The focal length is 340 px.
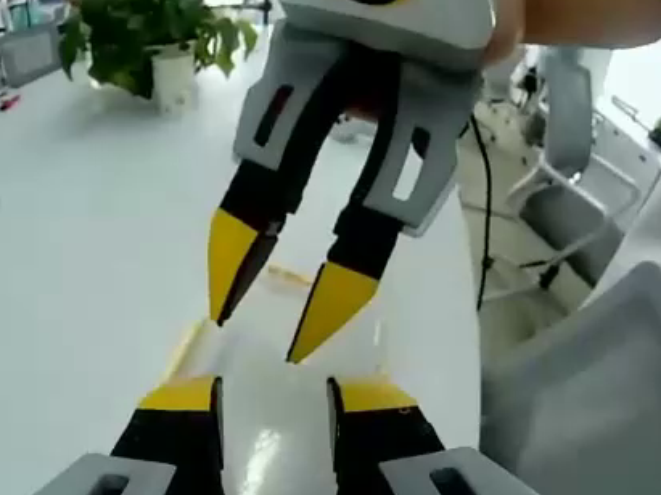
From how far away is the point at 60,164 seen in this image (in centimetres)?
37.7

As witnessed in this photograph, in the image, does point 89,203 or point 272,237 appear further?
point 89,203

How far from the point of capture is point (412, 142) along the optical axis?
0.120 m

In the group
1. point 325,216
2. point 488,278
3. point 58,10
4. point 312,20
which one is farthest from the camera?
point 58,10

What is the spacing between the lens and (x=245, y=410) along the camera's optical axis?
0.216 meters

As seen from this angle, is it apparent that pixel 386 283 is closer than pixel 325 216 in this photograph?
Yes

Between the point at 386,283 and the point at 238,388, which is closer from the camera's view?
the point at 238,388

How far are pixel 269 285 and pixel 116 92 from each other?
64.0 cm

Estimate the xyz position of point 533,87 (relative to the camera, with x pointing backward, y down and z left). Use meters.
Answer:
(-2.834, -1.573, -2.202)

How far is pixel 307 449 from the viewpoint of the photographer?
8.03 inches

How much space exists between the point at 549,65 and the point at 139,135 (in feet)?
3.748

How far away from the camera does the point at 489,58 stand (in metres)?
0.110

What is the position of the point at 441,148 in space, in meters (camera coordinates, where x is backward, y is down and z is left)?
(-0.113, -0.034, -0.040)

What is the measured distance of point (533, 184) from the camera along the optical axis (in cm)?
98.1

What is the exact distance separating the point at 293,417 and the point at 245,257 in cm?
14.6

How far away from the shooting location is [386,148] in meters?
0.121

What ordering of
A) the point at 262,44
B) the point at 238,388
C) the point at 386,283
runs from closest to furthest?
the point at 238,388 < the point at 386,283 < the point at 262,44

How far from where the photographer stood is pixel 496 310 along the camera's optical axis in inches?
49.56

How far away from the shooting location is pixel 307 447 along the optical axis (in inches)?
8.07

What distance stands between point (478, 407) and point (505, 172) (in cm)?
242.2

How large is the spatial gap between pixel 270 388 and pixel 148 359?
0.096m

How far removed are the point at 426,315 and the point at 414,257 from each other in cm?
7.5

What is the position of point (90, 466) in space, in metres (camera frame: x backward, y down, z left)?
(-0.046, 0.047, 0.046)
